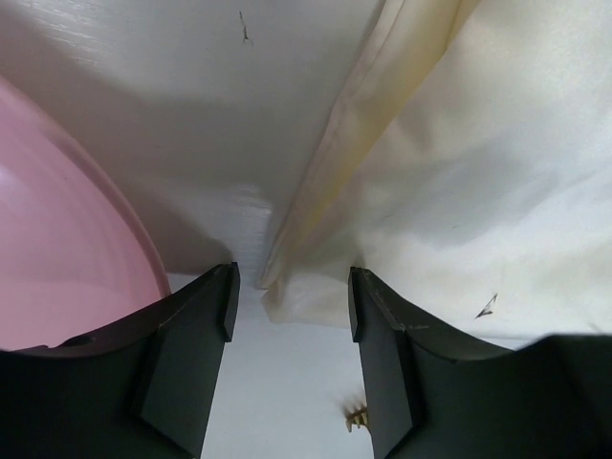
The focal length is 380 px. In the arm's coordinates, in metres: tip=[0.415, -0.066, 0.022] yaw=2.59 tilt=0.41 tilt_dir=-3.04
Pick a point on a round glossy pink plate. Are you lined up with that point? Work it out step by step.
Round glossy pink plate: at (81, 267)
Where the gripper would land: (289, 272)
Offset right in the image ≈ -0.072 m
Offset up in the image ≈ 0.017 m
Image right, in the arm's axes = (cos(yaw), sin(yaw)) = (cos(2.59), sin(2.59)) = (-0.852, 0.524)
Image up, in the arm's axes = (-sin(yaw), cos(yaw)) = (-0.524, -0.852)
Move = offset right · image right + offset up · image up = -0.072 · (-0.852, 0.524) + 0.017 · (-0.524, -0.852) = (0.052, -0.052) m
Target = tip + move = (0.415, -0.066) + (0.052, -0.052) = (0.467, -0.118) m
Distance to move = √(0.052² + (-0.052)²) = 0.074 m
Lined up (within 0.02 m)? 0.074 ≥ 0.02, so no
